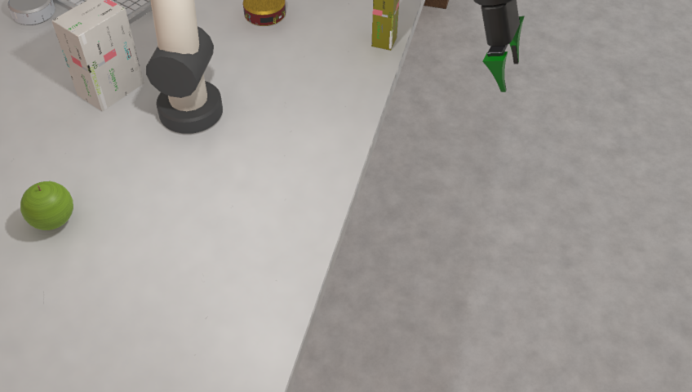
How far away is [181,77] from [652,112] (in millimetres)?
1856

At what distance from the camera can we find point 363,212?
226.7 cm

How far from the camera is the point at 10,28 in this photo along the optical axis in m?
1.524

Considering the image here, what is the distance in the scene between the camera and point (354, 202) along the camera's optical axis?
1252 mm

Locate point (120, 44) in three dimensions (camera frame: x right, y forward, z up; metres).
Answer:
(-0.392, 1.321, 0.263)

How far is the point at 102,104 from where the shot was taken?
1.355m

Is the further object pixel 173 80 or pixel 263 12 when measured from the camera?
pixel 263 12

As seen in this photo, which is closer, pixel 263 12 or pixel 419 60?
pixel 263 12

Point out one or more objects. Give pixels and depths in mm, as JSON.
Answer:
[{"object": "box", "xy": [99, 51], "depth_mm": 1291}]

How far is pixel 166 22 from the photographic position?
1175 mm

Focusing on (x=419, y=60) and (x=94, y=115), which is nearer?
(x=94, y=115)

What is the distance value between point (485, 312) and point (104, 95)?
1.167 m

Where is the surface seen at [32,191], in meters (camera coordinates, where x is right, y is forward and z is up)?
(-0.473, 1.147, 0.007)

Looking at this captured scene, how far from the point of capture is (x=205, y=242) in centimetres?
117.2

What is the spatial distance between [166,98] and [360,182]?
0.377m

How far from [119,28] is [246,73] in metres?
0.246

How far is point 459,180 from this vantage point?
2353mm

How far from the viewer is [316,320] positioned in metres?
2.022
